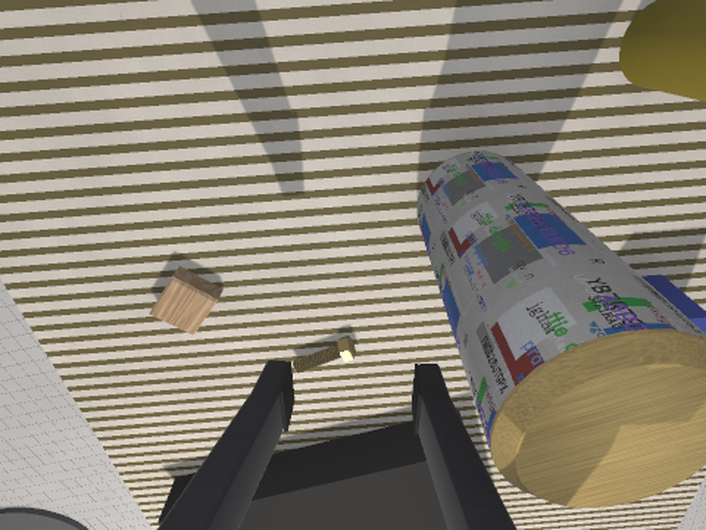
how far the block located at (186,301) from the can located at (568,345)
Answer: 18.4 cm.
Compared with point (414,18), is the can located at (568,345) closer to the camera? Reply YES or NO.
Answer: YES.
I want to know how far the bolt located at (327,355) is from the camera.
Answer: 23.6 cm.
What's the straight distance from point (311,97) over to point (34,6)?
Answer: 10.4 cm.
Kindly provide the distance between point (486,33) and point (93,90).
Answer: 16.0 cm.
